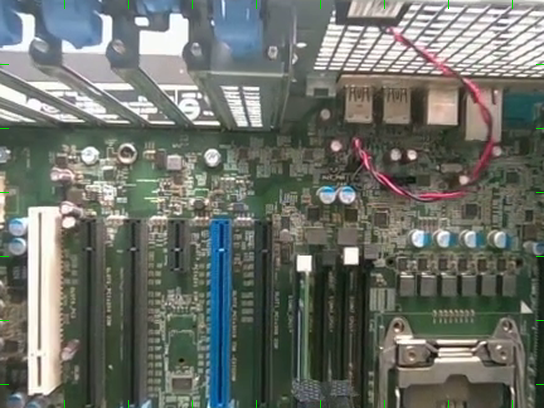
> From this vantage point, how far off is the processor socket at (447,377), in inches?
around 9 in
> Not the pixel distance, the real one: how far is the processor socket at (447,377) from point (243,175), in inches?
around 6 in
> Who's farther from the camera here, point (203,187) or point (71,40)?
point (203,187)
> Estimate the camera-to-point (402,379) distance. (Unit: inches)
around 9 in
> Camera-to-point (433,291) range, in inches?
around 10 in
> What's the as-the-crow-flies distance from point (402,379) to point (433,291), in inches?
around 2 in
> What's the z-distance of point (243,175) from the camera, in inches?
around 10 in
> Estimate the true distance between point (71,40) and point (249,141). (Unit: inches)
around 5 in
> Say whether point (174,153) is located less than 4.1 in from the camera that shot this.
no
